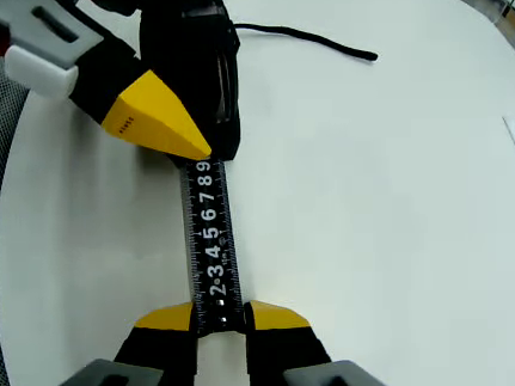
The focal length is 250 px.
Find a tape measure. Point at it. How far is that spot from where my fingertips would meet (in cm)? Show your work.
Where the fingertips would meet: pixel (231, 300), depth ≈ 12.5 cm
Tape measure: pixel (218, 306), depth ≈ 11.1 cm
Forward = object depth - fingertip depth = 11.1 - 12.5 = -1.4 cm
Right of the fingertips ≈ -0.7 cm
Down from the fingertips ≈ -0.4 cm
Straight-line distance = √(forward² + right² + down²) = √((-1.4)² + (-0.7)² + (-0.4)²) = 1.6 cm
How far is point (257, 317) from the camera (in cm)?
8.8
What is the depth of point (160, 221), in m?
0.14
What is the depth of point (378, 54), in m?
0.19
